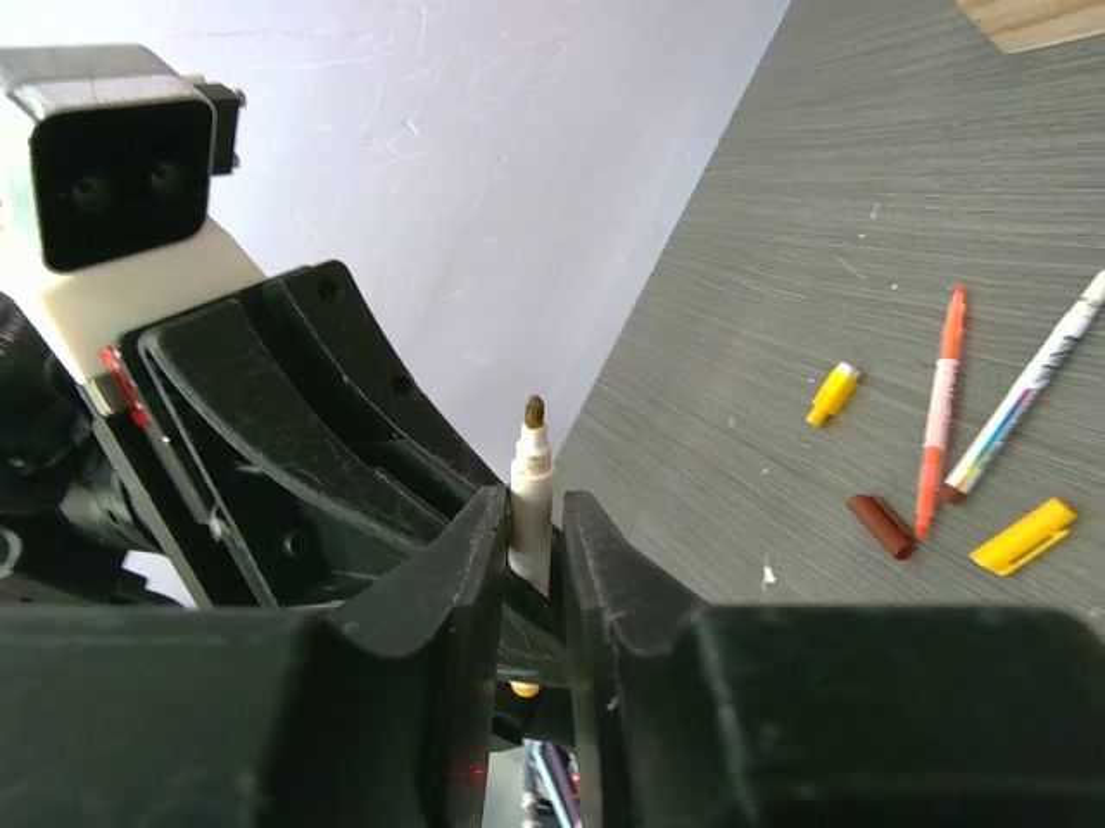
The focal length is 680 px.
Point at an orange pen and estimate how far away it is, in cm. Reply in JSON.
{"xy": [938, 423], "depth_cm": 33.8}
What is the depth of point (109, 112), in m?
0.142
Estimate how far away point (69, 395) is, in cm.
20.4
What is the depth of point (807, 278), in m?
0.472
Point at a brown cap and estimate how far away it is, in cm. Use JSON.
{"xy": [872, 509], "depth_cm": 35.1}
